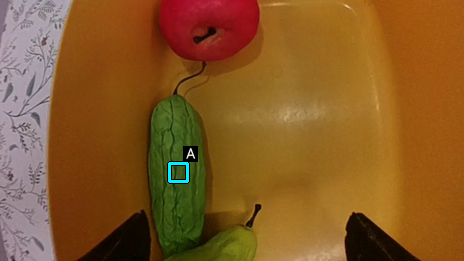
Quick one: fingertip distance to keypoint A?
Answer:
8.7 cm
